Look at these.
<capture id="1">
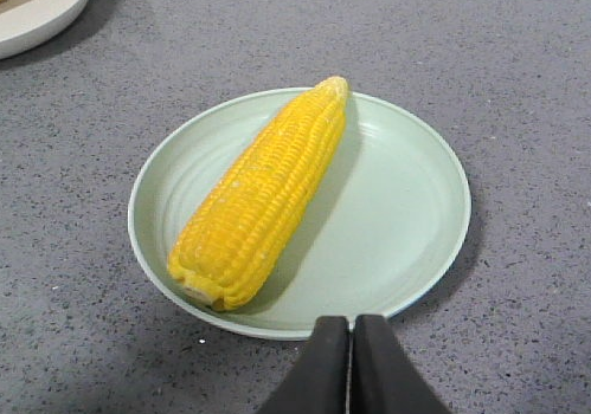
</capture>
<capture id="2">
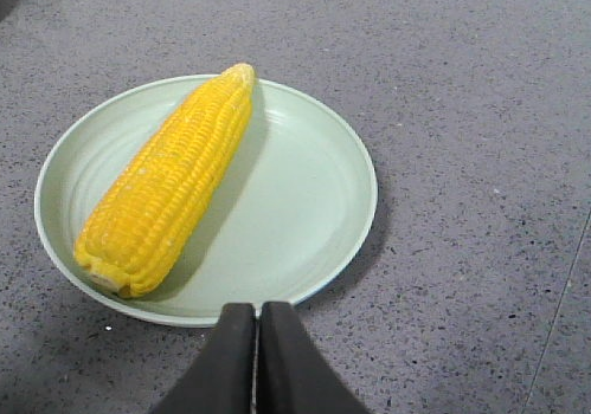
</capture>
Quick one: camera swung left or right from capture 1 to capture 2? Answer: right
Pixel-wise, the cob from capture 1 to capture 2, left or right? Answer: left
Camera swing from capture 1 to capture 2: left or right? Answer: right
